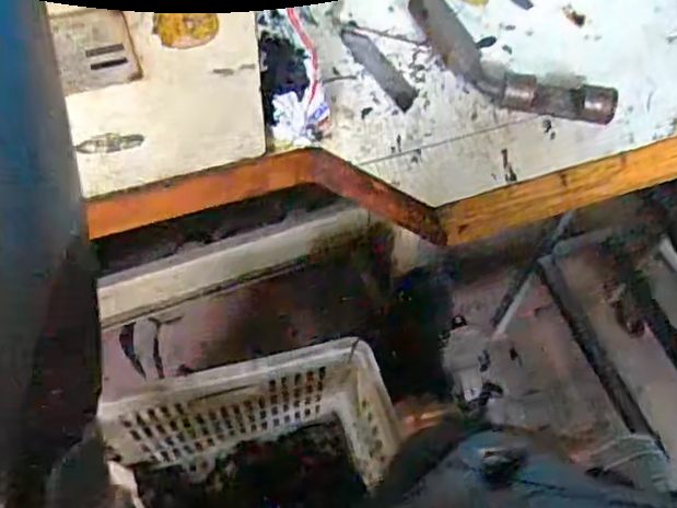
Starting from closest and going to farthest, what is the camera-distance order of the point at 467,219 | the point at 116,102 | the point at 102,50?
the point at 102,50, the point at 116,102, the point at 467,219

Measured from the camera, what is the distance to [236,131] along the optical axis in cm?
40.7

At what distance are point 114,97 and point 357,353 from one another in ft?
1.69

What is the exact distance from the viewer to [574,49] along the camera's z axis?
19.62 inches

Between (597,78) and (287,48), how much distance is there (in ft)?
0.72

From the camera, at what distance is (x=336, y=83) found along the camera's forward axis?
0.47 metres

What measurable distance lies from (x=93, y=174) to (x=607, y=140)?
33.0 centimetres

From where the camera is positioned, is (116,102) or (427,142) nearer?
(116,102)

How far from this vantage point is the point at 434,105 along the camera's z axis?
463mm

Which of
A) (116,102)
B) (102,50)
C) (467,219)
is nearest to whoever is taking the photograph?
(102,50)

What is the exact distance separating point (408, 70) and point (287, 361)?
0.43 meters

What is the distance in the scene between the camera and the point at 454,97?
46.6 cm

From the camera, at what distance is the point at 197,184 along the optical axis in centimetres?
43.6

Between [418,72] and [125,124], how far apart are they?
21.2 cm

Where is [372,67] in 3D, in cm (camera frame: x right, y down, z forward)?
(2.4, -13.2, 48.1)

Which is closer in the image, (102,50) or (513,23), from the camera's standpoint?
(102,50)

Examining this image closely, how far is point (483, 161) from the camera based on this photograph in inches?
17.33

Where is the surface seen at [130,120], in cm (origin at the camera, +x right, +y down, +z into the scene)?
(-11.5, -7.3, 37.4)

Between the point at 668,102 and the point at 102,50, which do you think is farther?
the point at 668,102

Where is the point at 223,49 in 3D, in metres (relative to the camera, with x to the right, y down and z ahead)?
(-0.060, -0.107, 0.354)

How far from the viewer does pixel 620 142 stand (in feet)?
1.48

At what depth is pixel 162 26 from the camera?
32.8 cm
